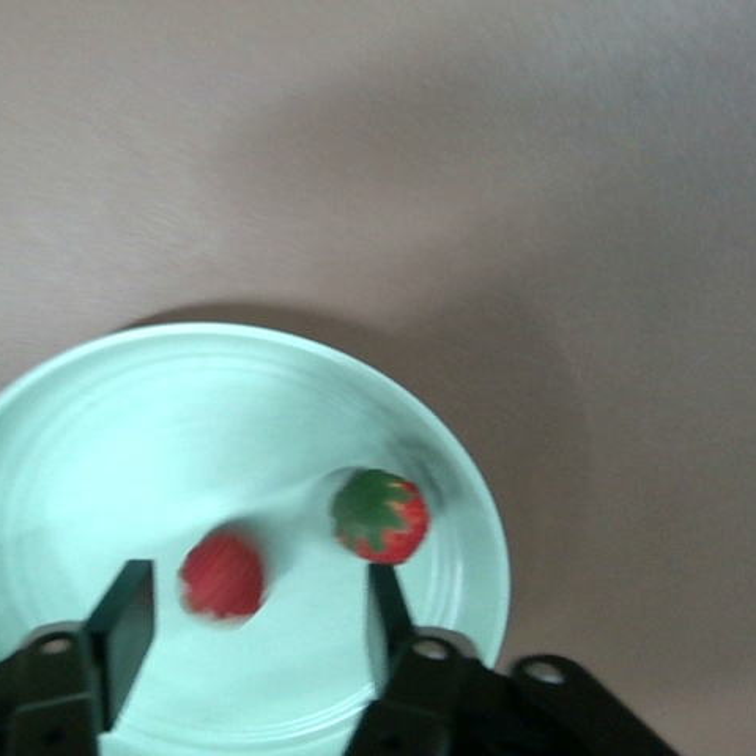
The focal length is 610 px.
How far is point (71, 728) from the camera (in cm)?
8.5
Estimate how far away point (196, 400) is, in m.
0.205
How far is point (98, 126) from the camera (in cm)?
18.9
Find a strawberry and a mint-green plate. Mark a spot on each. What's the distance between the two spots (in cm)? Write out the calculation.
Strawberry: at (378, 511), depth ≈ 19.5 cm
Mint-green plate: at (158, 433), depth ≈ 21.0 cm
Difference across the image ≈ 7.8 cm
Depth difference = 21.0 - 19.5 = 1.5 cm
Distance = √(difference across the image² + depth difference²) = √(7.8² + 1.5²) = 7.9 cm
